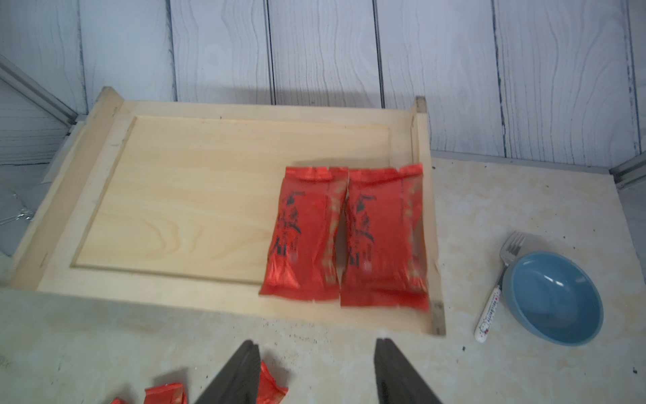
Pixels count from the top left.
Operator: Find the distance between the blue bowl and the camera.
Robot: 341 millimeters
Operator: What's the depth to the surface at (194, 169)?
Robot: 214 millimeters
Operator: Which of the surface at (197, 148) or the fork is the shorter distance from the camera?
Robot: the surface at (197, 148)
